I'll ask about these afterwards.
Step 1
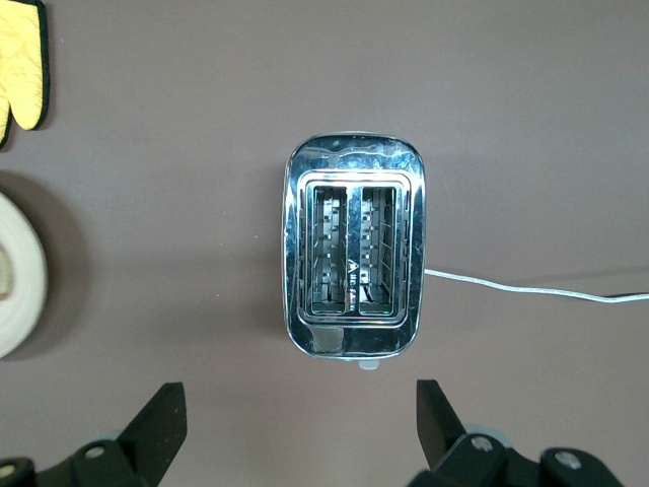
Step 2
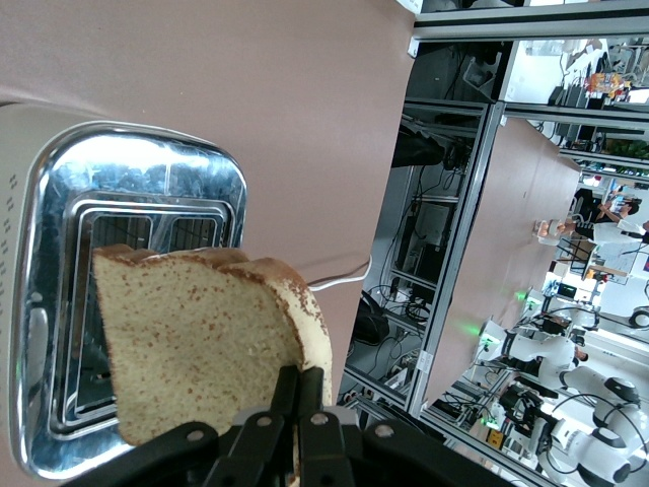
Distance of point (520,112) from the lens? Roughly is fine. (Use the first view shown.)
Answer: 0.58 m
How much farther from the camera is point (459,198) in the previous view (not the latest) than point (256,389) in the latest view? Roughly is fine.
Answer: 0.42 m
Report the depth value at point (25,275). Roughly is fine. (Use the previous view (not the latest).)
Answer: 0.59 m
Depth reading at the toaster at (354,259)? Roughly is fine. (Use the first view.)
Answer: 0.43 m
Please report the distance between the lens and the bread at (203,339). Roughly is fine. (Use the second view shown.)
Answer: 0.19 m
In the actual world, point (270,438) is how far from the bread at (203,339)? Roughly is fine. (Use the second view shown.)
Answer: 0.09 m
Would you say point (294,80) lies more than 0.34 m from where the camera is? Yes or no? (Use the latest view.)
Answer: yes
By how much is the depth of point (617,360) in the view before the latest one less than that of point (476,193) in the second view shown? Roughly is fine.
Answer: 0.65 m
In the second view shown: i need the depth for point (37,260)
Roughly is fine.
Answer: 0.21 m
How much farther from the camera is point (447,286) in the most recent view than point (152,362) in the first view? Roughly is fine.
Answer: 0.73 m
